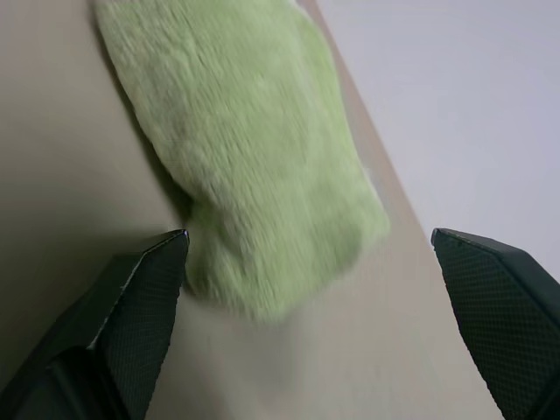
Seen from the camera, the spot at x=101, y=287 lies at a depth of 6.4 centimetres.
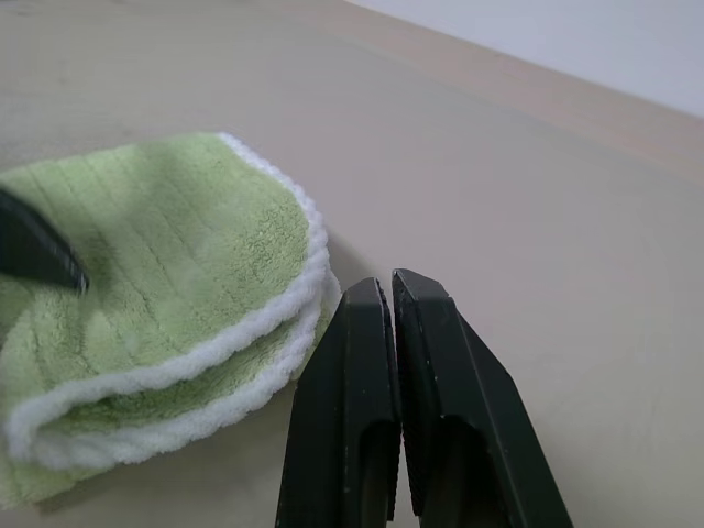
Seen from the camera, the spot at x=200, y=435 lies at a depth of 11.8 centimetres.
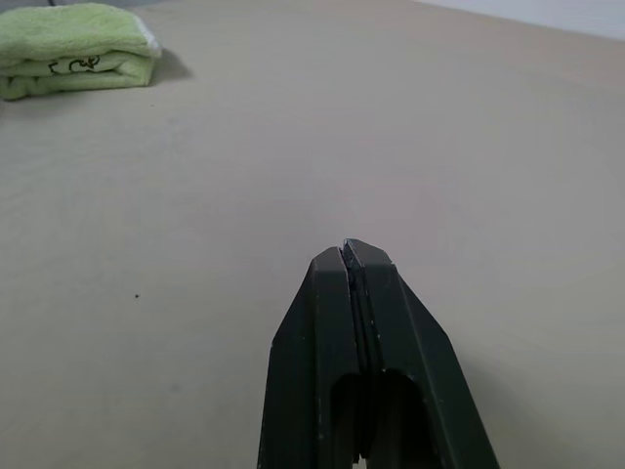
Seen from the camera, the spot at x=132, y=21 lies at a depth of 37.0 centimetres.
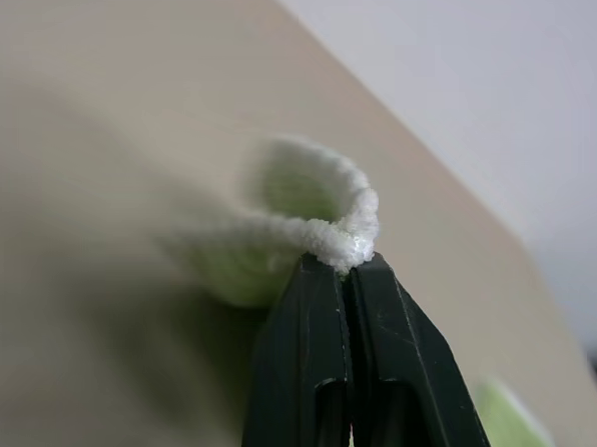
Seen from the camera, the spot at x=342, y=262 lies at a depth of 7.7 centimetres.
